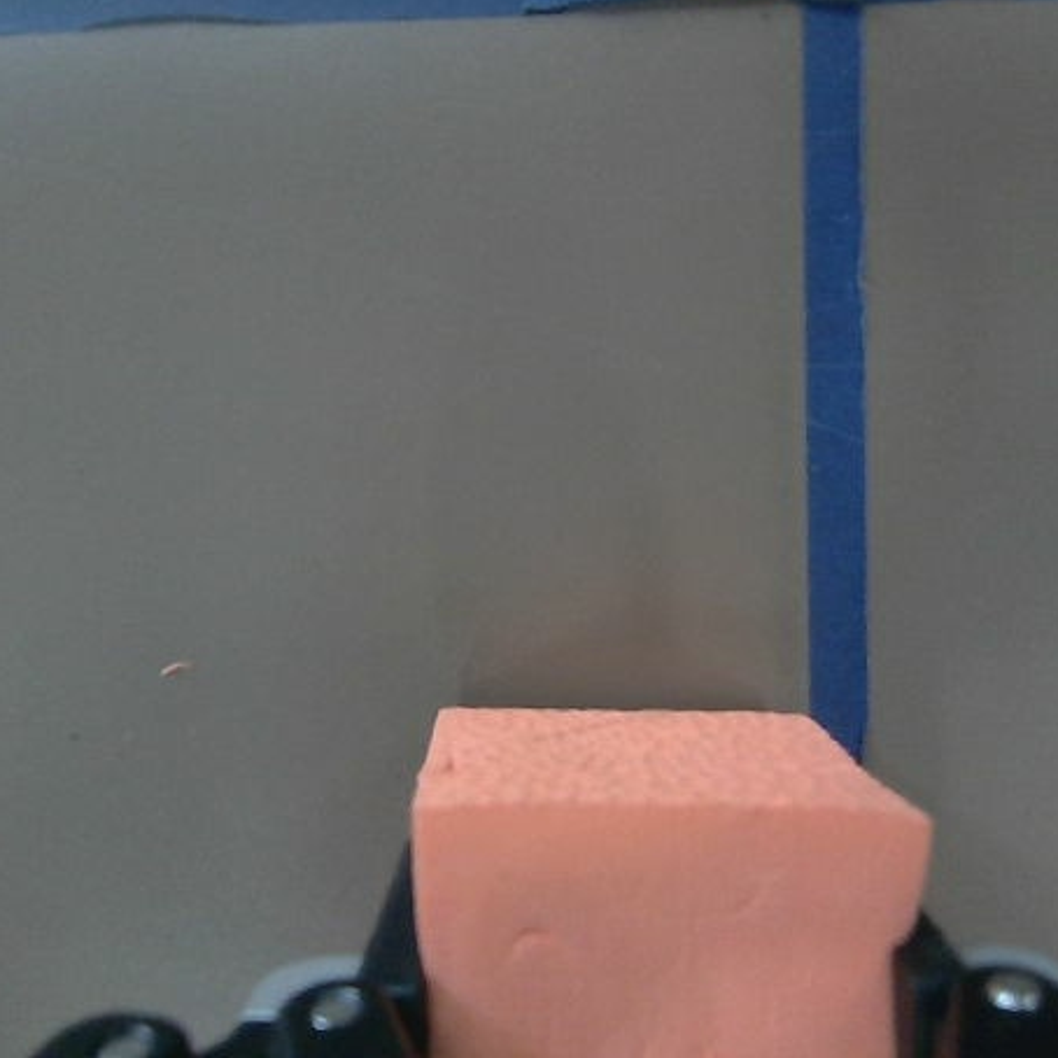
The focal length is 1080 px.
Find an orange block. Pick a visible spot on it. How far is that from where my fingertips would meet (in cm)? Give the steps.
Where the fingertips would meet: at (635, 891), depth ≈ 16.0 cm
Orange block: at (651, 884), depth ≈ 12.2 cm
Forward = object depth − fingertip depth = 12.2 − 16.0 = -3.8 cm
Right of the fingertips ≈ -0.1 cm
Down from the fingertips ≈ -1.5 cm
Straight-line distance = √(forward² + right² + down²) = √((-3.8)² + (-0.1)² + (-1.5)²) = 4.1 cm
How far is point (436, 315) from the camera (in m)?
0.180
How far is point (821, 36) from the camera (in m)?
0.178
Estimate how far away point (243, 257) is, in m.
0.180
